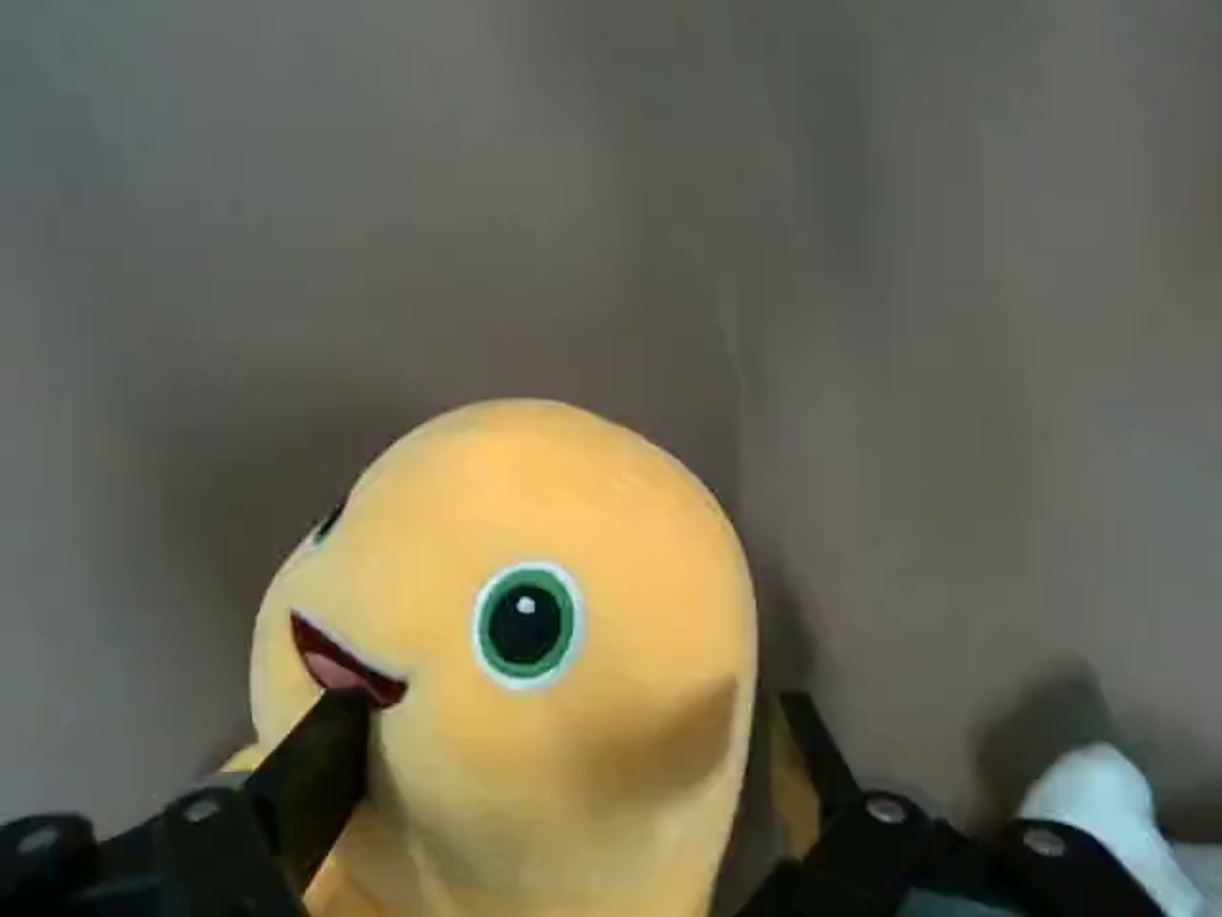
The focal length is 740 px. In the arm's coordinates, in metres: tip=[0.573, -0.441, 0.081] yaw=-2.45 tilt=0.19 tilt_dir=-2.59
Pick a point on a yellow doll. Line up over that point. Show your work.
Yellow doll: pixel (527, 581)
Spot straight below the gripper: (575, 709)
Error right in the image ≈ -0.010 m
Error up in the image ≈ 0.035 m
Image right, in the arm's axes = (cos(yaw), sin(yaw)) = (cos(-2.45), sin(-2.45)) = (-0.770, -0.638)
Image up, in the arm's axes = (-sin(yaw), cos(yaw)) = (0.638, -0.770)
Move = error right × image right + error up × image up = -0.010 × (-0.770, -0.638) + 0.035 × (0.638, -0.770) = (0.030, -0.021) m
Goal = tip + move = (0.573, -0.441) + (0.030, -0.021) = (0.603, -0.462) m
Distance to move = √(0.030² + (-0.021)²) = 0.037 m
Lined up to begin with (within 0.02 m)? 0.037 ≥ 0.02, so no
